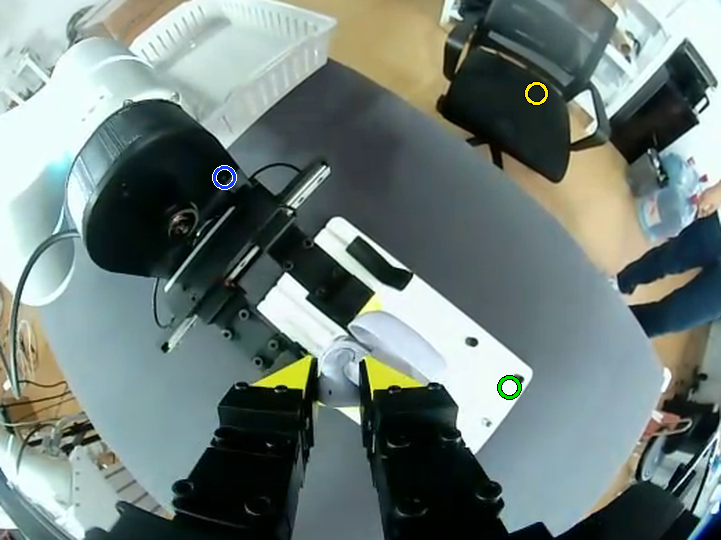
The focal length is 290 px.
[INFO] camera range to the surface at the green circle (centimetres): 28.7
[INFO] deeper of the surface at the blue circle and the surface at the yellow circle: surface at the yellow circle
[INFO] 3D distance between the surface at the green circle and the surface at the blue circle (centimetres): 33.9
